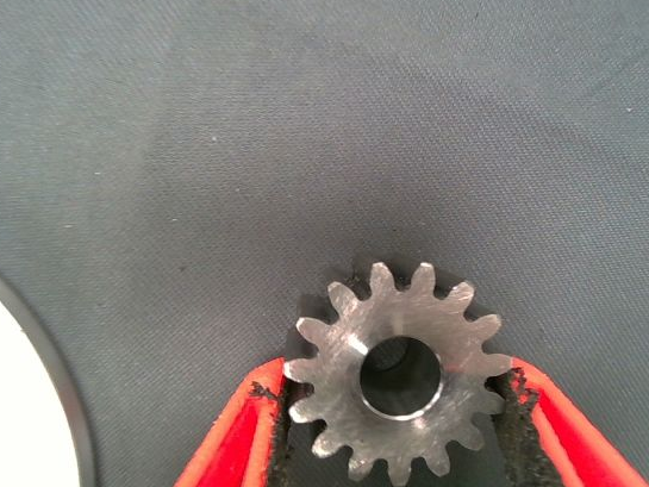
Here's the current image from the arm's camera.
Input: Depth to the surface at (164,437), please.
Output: Close to 0.103 m.
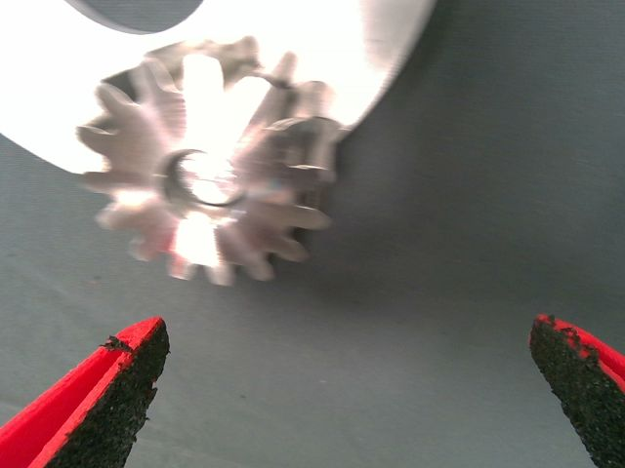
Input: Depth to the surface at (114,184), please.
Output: Close to 0.094 m.
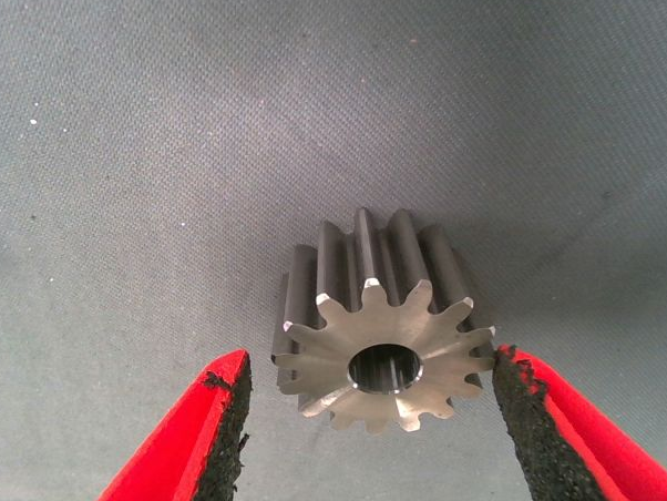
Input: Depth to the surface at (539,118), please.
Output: Close to 0.086 m.
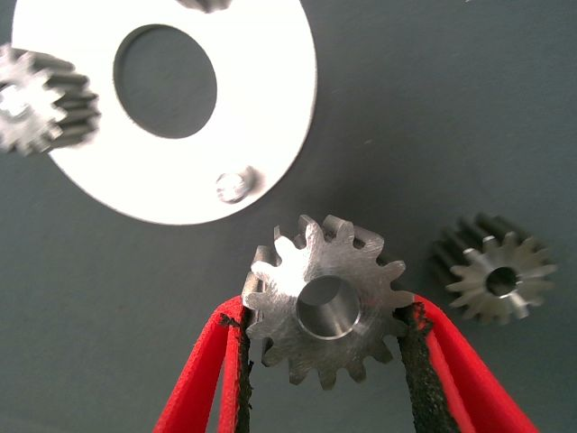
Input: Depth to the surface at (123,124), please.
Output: Close to 0.159 m.
